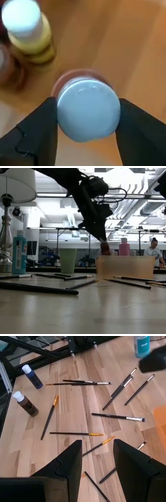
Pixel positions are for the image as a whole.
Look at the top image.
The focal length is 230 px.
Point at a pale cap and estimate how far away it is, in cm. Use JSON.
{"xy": [87, 110], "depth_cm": 9.6}
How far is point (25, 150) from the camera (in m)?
0.061
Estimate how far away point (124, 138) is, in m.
0.090
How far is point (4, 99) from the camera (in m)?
0.245
